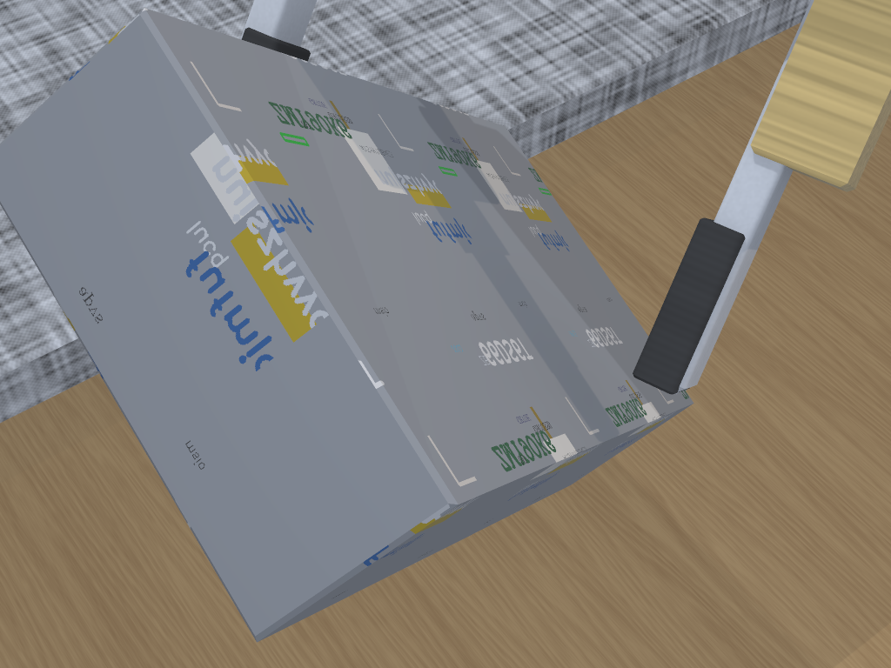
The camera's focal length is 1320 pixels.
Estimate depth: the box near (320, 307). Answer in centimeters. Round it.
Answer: 18
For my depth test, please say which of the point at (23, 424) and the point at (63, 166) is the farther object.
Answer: point at (23, 424)
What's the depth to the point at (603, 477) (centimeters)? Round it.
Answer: 121
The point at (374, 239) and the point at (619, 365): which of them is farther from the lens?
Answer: point at (619, 365)
